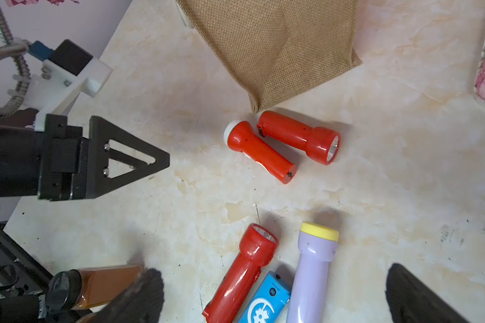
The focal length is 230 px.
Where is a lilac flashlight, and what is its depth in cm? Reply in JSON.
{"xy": [318, 237], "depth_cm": 25.9}
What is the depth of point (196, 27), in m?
0.247
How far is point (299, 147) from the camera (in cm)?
32.4
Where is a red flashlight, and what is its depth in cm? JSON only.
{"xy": [258, 245], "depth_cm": 28.1}
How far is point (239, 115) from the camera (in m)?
0.409
